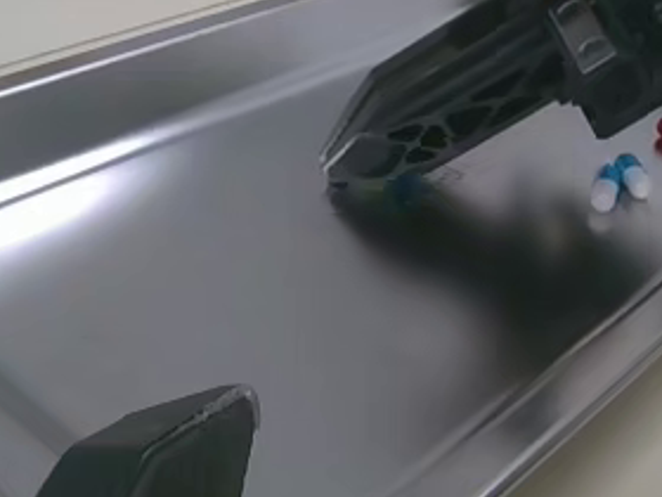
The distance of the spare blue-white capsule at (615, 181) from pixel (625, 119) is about 40 millimetres.
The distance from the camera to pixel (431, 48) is 259 millimetres.
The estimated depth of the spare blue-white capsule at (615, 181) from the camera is 266 millimetres.
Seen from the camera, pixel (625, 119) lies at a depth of 229 millimetres.
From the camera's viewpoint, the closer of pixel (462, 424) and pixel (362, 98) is pixel (462, 424).
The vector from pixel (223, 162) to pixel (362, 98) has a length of 53 millimetres.
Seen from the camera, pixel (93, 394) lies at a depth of 209 millimetres.
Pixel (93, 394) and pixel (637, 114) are 143 millimetres apart.
